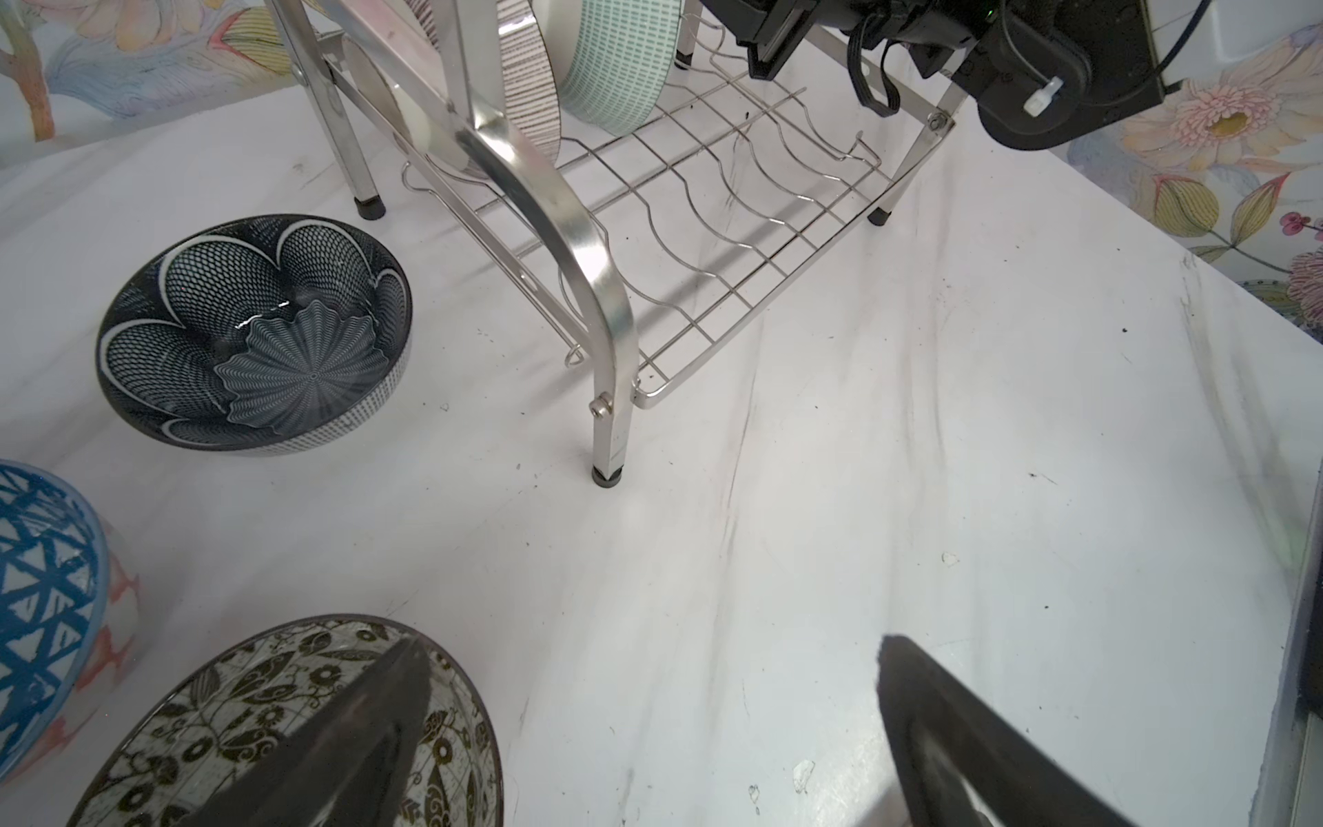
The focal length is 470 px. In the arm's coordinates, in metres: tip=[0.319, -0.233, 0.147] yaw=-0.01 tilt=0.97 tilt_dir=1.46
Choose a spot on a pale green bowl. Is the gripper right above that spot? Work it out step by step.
Pale green bowl: pixel (615, 64)
Spot straight below the gripper: (607, 673)
Gap right in the image ≈ -0.013 m
Gap up in the image ≈ 0.236 m
Image right, in the arm's axes = (cos(yaw), sin(yaw)) = (cos(-0.01), sin(-0.01)) = (1.000, -0.010)
Image up, in the arm's axes = (-sin(yaw), cos(yaw)) = (0.010, 1.000)
Move = gap right · image right + gap up · image up = -0.013 · (1.000, -0.010) + 0.236 · (0.010, 1.000) = (-0.011, 0.236) m
New position = tip + move = (0.319, -0.233) + (-0.011, 0.236) = (0.308, 0.003) m
Length of the move = √((-0.011)² + 0.236²) = 0.236 m
Lined up (within 0.02 m)? 0.236 ≥ 0.02, so no
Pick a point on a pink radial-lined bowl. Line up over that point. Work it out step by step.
Pink radial-lined bowl: pixel (529, 78)
Spot straight below the gripper: (607, 673)
Gap right in the image ≈ -0.049 m
Gap up in the image ≈ 0.211 m
Image right, in the arm's axes = (cos(yaw), sin(yaw)) = (cos(-0.01), sin(-0.01)) = (1.000, -0.010)
Image up, in the arm's axes = (-sin(yaw), cos(yaw)) = (0.010, 1.000)
Move = gap right · image right + gap up · image up = -0.049 · (1.000, -0.010) + 0.211 · (0.010, 1.000) = (-0.047, 0.211) m
New position = tip + move = (0.319, -0.233) + (-0.047, 0.211) = (0.272, -0.022) m
Length of the move = √((-0.047)² + 0.211²) = 0.216 m
Lined up already (within 0.02 m)? 0.216 ≥ 0.02, so no
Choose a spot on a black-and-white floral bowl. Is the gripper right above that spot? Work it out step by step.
Black-and-white floral bowl: pixel (236, 715)
Spot straight below the gripper: (607, 673)
Gap right in the image ≈ -0.131 m
Gap up in the image ≈ -0.010 m
Image right, in the arm's axes = (cos(yaw), sin(yaw)) = (cos(-0.01), sin(-0.01)) = (1.000, -0.010)
Image up, in the arm's axes = (-sin(yaw), cos(yaw)) = (0.010, 1.000)
Move = gap right · image right + gap up · image up = -0.131 · (1.000, -0.010) + (-0.010) · (0.010, 1.000) = (-0.131, -0.009) m
New position = tip + move = (0.319, -0.233) + (-0.131, -0.009) = (0.188, -0.242) m
Length of the move = √((-0.131)² + (-0.009)²) = 0.131 m
Lined up (within 0.02 m)? 0.131 ≥ 0.02, so no
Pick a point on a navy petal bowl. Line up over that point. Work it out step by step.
Navy petal bowl: pixel (250, 336)
Spot straight below the gripper: (607, 673)
Gap right in the image ≈ -0.188 m
Gap up in the image ≈ 0.142 m
Image right, in the arm's axes = (cos(yaw), sin(yaw)) = (cos(-0.01), sin(-0.01)) = (1.000, -0.010)
Image up, in the arm's axes = (-sin(yaw), cos(yaw)) = (0.010, 1.000)
Move = gap right · image right + gap up · image up = -0.188 · (1.000, -0.010) + 0.142 · (0.010, 1.000) = (-0.187, 0.144) m
New position = tip + move = (0.319, -0.233) + (-0.187, 0.144) = (0.132, -0.089) m
Length of the move = √((-0.187)² + 0.144²) = 0.236 m
Lined up already (within 0.02 m)? 0.236 ≥ 0.02, so no
